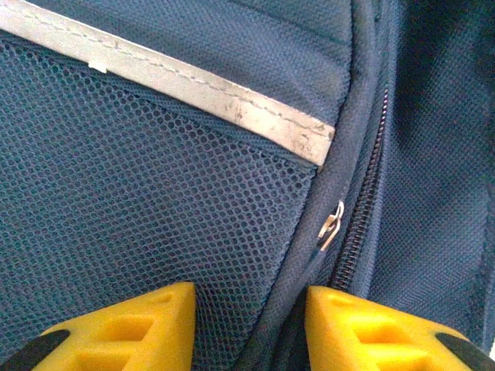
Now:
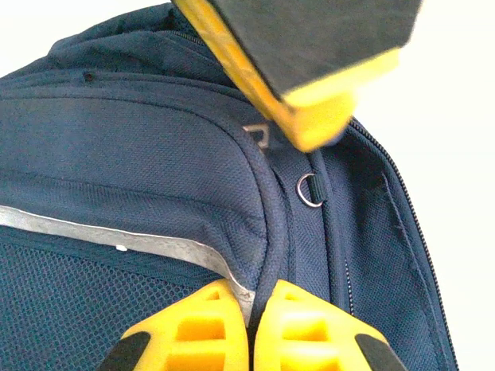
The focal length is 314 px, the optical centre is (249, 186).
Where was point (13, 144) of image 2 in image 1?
out of view
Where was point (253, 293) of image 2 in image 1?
moved
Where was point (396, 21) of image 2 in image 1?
out of view
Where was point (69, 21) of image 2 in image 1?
out of view
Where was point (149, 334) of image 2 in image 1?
on the gripper
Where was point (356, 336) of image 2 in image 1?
on the gripper
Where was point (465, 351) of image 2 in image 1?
out of view
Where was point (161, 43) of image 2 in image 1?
out of view
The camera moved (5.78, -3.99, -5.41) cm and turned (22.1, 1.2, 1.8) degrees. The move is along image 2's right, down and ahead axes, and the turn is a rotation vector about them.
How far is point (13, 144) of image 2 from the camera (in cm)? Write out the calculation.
In image 1: out of view, so can't triangulate
Depth ≈ 12.7 cm
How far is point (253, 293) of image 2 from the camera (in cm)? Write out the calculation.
In image 1: it moved, so can't triangulate
Depth ≈ 7.8 cm
